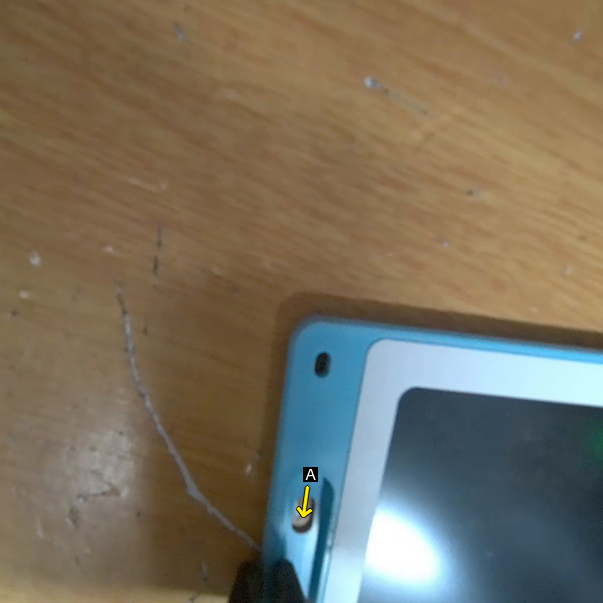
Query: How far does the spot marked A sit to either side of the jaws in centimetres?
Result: Right: 1.1 cm.
